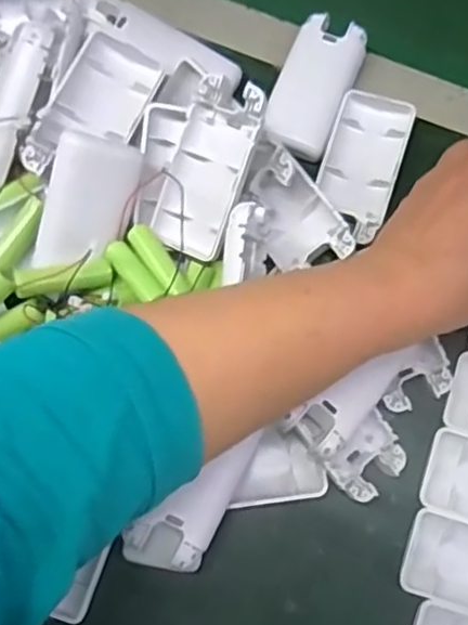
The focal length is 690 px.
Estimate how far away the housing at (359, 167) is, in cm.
42.4
